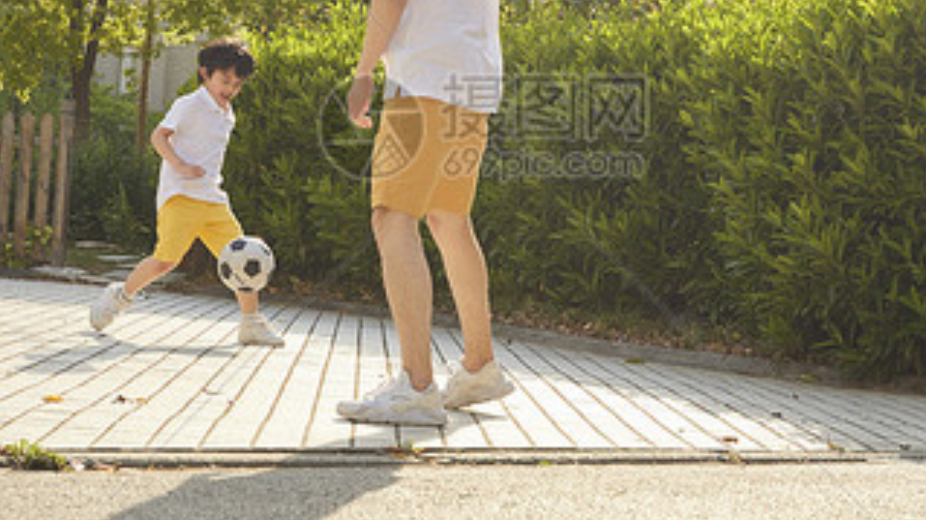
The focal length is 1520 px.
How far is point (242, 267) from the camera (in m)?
8.070
